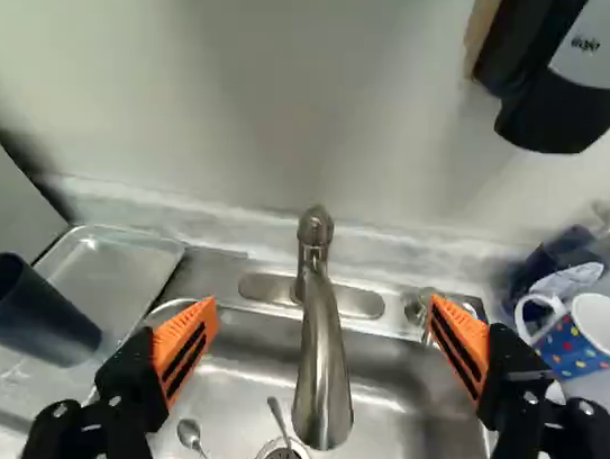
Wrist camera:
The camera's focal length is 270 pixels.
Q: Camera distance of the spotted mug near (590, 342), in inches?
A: 11 inches or so.
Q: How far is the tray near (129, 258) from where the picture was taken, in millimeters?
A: The camera is 526 millimeters from the tray near (129, 258).
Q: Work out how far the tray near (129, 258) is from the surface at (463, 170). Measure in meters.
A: Close to 0.59 meters.
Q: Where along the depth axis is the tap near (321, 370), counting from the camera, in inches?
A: Its depth is about 8 inches.
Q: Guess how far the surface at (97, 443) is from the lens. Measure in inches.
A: Looks like 4 inches.
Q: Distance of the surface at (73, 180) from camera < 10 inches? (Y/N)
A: N.
